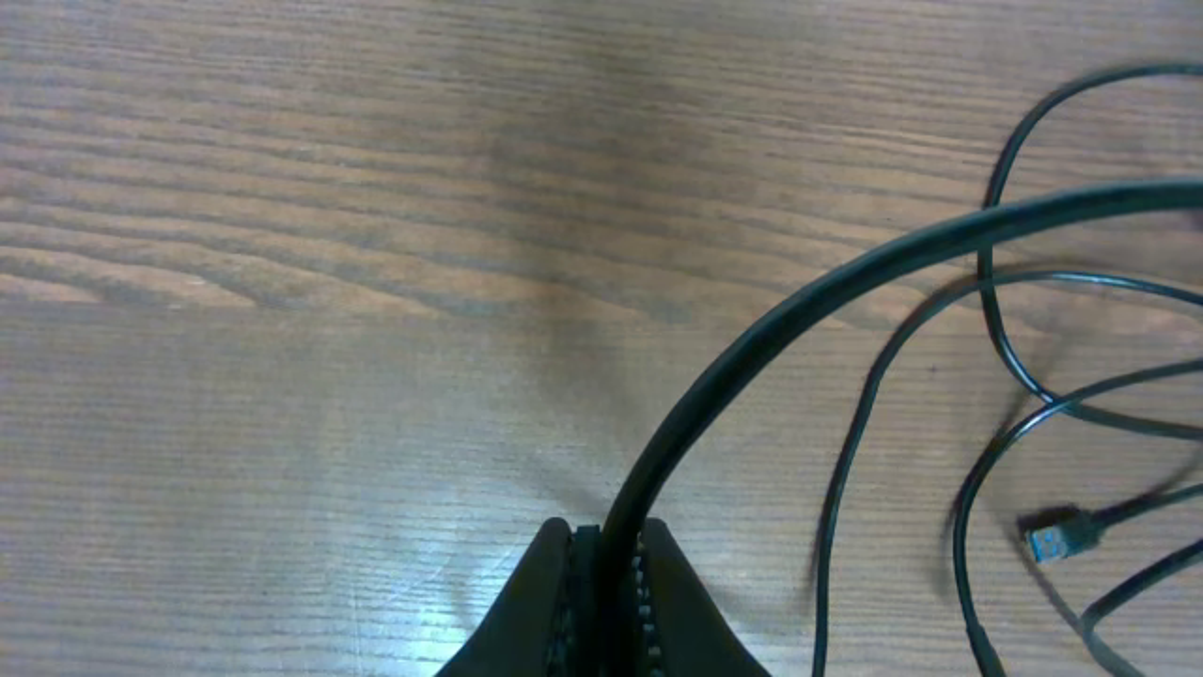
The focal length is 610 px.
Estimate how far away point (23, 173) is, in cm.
24.3
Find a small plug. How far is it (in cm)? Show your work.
Location: (1062, 533)
Opposite edges: (1054, 508), (1070, 554)
Size in pixels = sqrt((1070 - 1054)^2 + (554 - 508)^2) = 49 px
Actual size ≈ 2.0 cm
Depth = focal length * actual size / size in pixels = 610 * 2.0 / 49 = 24.9 cm
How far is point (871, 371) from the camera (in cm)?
26.5
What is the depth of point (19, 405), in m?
0.233
